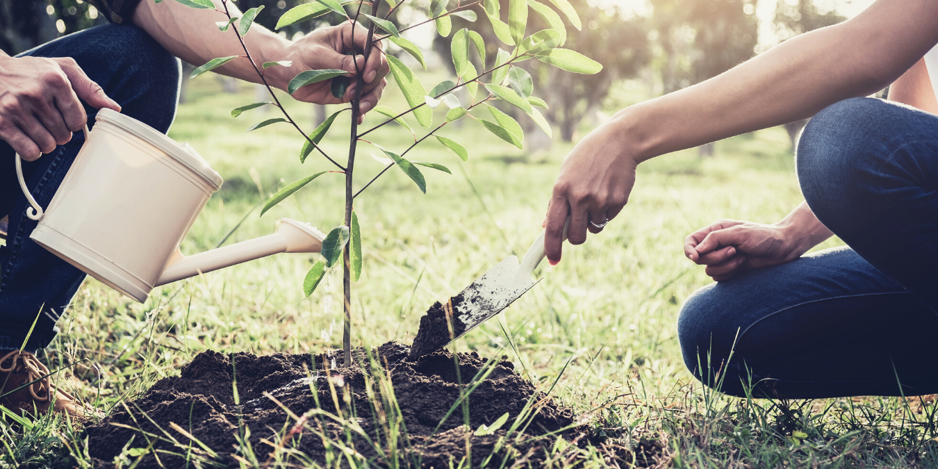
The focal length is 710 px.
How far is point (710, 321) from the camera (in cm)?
93.6
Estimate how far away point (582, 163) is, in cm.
73.0
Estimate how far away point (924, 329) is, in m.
0.881
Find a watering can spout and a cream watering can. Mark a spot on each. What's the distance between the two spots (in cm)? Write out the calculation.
Watering can spout: at (243, 251), depth ≈ 78.4 cm
Cream watering can: at (142, 210), depth ≈ 74.4 cm
Gap across the image ≈ 10.3 cm
Depth gap = 78.4 - 74.4 = 4.0 cm
Total distance = √(gap across the image² + depth gap²) = √(10.3² + 4.0²) = 11.0 cm
